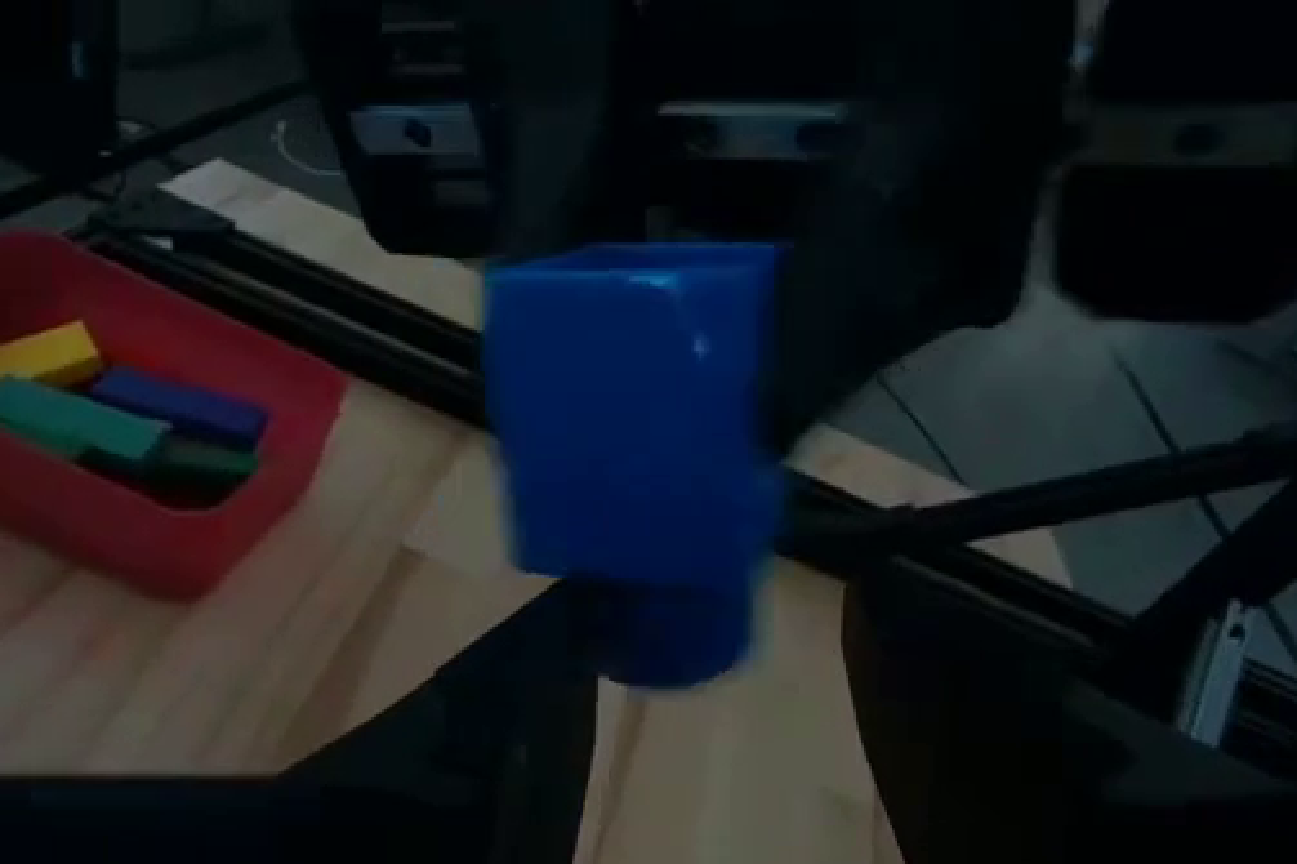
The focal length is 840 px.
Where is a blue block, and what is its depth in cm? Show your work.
Position in the image: (212, 416)
Edge pixels: (95, 384), (261, 431)
Apparent size = sqrt((261 - 95)**2 + (431 - 384)**2) = 173 px
Physical size ~ 8.0 cm
Distance from the camera = focal length * physical size / apparent size = 840 * 8.0 / 173 = 38.8 cm
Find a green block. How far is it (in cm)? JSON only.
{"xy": [114, 434], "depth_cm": 37.7}
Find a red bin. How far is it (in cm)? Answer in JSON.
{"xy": [21, 282], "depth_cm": 40.8}
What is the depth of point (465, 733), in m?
0.064
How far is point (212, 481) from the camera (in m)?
0.397
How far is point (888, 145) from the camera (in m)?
0.114
